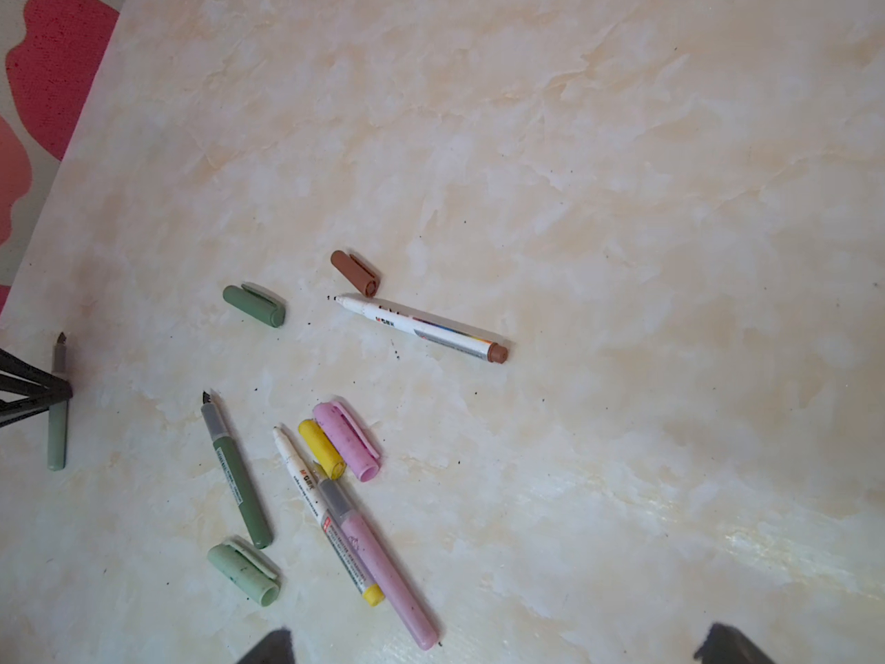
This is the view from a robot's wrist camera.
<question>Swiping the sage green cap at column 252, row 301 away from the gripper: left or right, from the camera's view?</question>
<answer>Left</answer>
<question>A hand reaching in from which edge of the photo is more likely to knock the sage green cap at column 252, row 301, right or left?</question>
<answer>Left</answer>
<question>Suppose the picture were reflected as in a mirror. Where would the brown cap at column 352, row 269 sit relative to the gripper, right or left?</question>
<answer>Right</answer>
